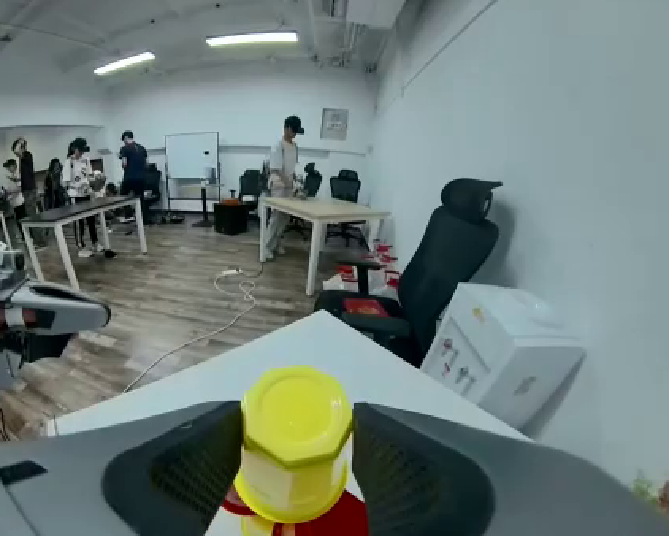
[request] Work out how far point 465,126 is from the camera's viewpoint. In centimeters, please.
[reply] 121.5 cm.
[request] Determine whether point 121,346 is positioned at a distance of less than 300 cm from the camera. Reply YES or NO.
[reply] YES.
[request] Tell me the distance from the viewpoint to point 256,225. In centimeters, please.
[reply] 420.1 cm.
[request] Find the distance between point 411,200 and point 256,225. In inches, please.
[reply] 118.6 in.
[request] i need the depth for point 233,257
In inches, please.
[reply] 109.7 in.
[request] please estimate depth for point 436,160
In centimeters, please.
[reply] 159.4 cm.
